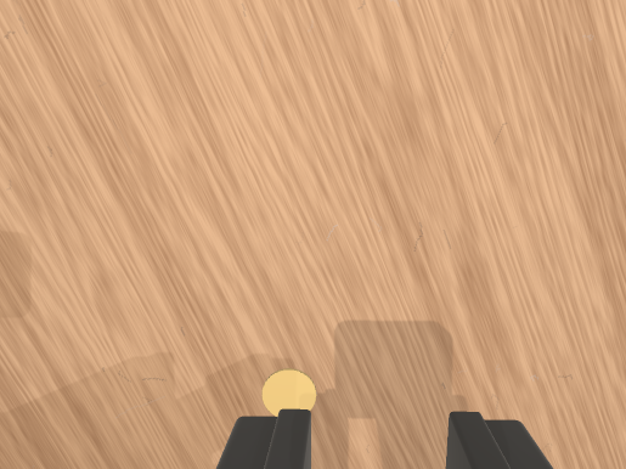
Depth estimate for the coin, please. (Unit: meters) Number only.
0.235
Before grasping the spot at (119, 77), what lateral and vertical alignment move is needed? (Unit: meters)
0.088 left, 0.089 up
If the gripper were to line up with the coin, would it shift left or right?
left
